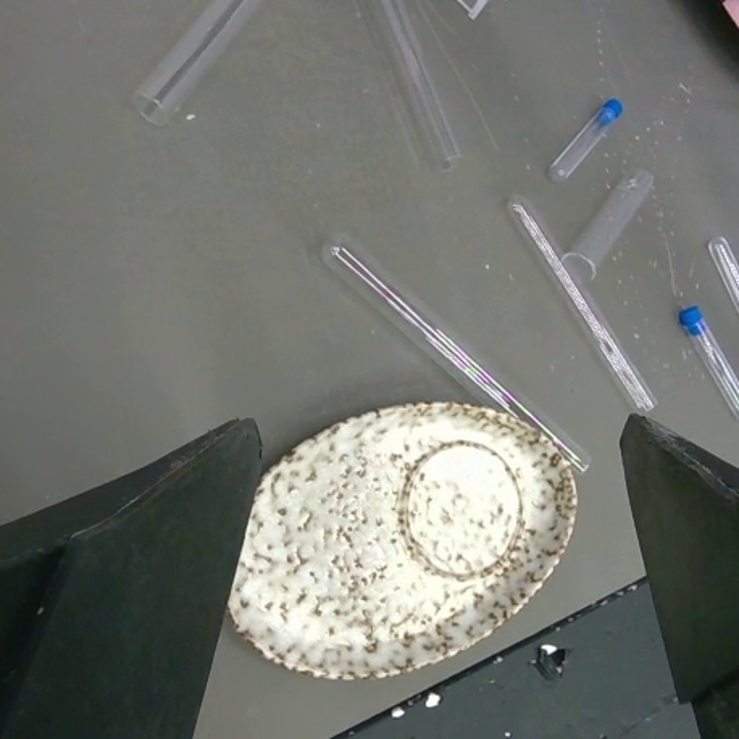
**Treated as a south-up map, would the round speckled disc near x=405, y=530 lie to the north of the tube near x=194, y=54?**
Yes.

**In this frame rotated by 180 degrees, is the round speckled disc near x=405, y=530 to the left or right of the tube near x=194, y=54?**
Left.

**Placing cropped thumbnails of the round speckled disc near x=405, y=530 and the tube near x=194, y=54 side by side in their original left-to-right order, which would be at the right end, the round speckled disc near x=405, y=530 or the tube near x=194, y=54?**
The round speckled disc.

